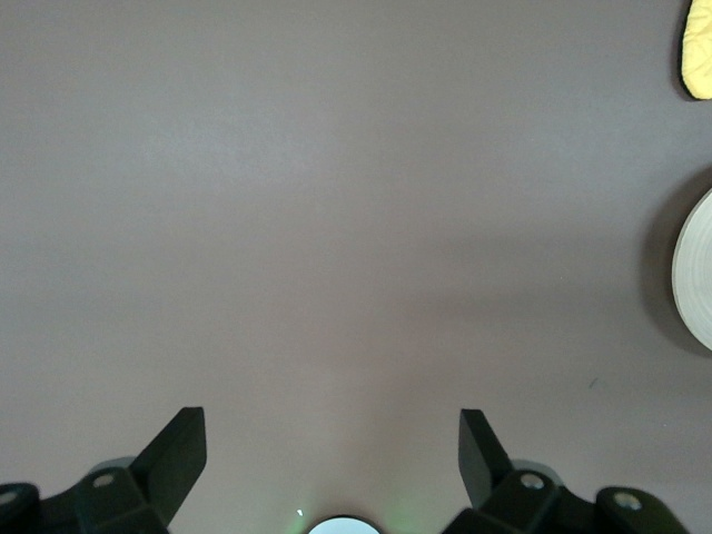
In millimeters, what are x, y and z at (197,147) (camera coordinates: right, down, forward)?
(-229, -176, 607)

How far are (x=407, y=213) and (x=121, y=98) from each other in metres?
0.431

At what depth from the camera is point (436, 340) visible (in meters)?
0.654

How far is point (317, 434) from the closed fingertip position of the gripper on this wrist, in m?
0.565

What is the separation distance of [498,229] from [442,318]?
15.4 centimetres

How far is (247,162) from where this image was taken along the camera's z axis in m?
0.609

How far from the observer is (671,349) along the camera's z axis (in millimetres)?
649

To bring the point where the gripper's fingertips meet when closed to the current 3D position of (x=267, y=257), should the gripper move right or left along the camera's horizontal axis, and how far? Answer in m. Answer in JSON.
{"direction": "left", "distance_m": 0.125}

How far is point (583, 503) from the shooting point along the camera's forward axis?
10.5 cm

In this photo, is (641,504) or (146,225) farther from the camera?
(146,225)

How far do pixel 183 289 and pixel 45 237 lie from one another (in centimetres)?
21.8

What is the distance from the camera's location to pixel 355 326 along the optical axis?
0.653m

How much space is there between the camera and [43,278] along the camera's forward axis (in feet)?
2.135

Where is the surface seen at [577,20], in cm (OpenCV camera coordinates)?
(28.8, -33.1, 56.3)

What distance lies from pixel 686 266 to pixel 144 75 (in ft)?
2.620

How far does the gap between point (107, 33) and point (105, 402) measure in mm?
548

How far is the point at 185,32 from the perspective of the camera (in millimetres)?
578

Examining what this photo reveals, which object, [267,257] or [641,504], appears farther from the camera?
[267,257]

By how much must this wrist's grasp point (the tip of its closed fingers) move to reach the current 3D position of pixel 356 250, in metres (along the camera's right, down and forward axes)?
(0.006, -0.093, 0.465)

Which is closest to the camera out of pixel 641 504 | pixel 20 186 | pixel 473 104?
pixel 641 504

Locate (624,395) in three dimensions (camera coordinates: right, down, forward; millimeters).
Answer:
(412, 192, 665)

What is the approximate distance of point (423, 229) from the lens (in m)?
0.621

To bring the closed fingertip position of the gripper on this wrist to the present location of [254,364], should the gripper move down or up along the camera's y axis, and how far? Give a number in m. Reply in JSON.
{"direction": "down", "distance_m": 0.081}

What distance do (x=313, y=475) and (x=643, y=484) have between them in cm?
53.7

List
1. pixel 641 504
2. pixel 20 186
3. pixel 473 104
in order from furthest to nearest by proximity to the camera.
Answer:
pixel 20 186
pixel 473 104
pixel 641 504

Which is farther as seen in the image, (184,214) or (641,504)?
(184,214)

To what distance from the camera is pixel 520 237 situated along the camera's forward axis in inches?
24.44
